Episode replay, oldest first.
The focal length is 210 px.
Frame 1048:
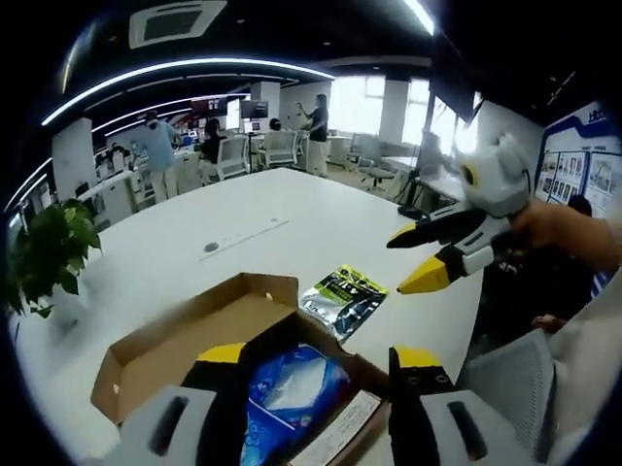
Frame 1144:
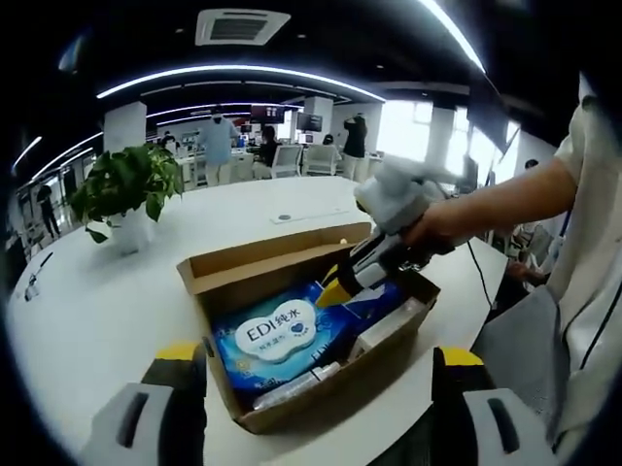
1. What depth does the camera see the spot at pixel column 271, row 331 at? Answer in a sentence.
The range from the camera to the spot at pixel column 271, row 331 is 23cm.
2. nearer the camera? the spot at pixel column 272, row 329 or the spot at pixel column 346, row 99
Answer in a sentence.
Of the spot at pixel column 346, row 99 and the spot at pixel column 272, row 329, the one nearer the lens is the spot at pixel column 272, row 329.
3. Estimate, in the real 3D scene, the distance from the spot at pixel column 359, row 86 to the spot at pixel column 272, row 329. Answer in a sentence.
The distance of the spot at pixel column 359, row 86 from the spot at pixel column 272, row 329 is about 544cm.
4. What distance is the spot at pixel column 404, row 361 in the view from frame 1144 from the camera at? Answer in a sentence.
Measured from the camera, the spot at pixel column 404, row 361 in the view from frame 1144 is 25cm away.
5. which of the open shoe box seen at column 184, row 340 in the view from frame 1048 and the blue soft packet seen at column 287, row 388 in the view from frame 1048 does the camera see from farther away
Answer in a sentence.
Between the blue soft packet seen at column 287, row 388 in the view from frame 1048 and the open shoe box seen at column 184, row 340 in the view from frame 1048, the one that lies farther from the camera is the open shoe box.
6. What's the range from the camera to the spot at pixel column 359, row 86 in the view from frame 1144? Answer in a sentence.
Relative to the camera, the spot at pixel column 359, row 86 in the view from frame 1144 sits at a depth of 365cm.
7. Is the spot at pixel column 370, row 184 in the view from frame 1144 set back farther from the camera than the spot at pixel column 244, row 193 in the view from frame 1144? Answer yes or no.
No
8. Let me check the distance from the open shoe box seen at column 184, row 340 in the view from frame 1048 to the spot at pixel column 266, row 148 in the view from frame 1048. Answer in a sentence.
Measured point to point, the open shoe box seen at column 184, row 340 in the view from frame 1048 and the spot at pixel column 266, row 148 in the view from frame 1048 are 319cm apart.
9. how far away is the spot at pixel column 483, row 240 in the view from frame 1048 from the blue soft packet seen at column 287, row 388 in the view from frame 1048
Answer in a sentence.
A string stretched from the blue soft packet seen at column 287, row 388 in the view from frame 1048 to the spot at pixel column 483, row 240 in the view from frame 1048 would measure 25cm.
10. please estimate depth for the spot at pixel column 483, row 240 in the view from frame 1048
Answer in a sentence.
The camera sees the spot at pixel column 483, row 240 in the view from frame 1048 at a depth of 13cm.
